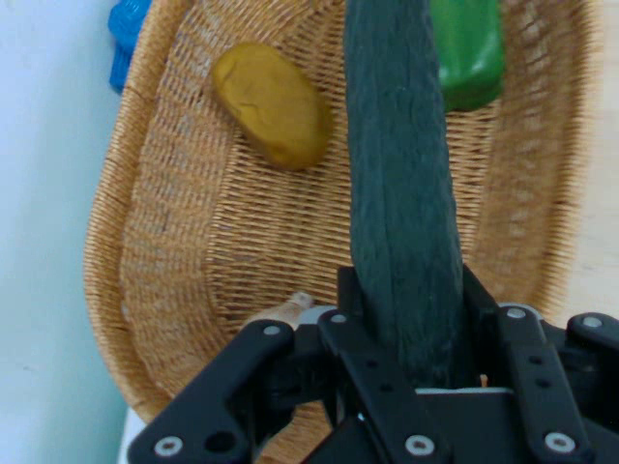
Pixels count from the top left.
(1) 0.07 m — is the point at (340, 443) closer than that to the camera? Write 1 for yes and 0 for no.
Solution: 0
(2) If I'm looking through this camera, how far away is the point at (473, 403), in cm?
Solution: I'd say 11.4 cm.
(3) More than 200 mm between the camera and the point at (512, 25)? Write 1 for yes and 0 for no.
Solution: 1
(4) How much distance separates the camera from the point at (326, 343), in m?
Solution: It's 0.138 m away.
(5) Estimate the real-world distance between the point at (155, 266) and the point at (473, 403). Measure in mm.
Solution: That's roughly 296 mm.
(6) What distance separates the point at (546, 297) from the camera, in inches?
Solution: Maybe 10.9 in.
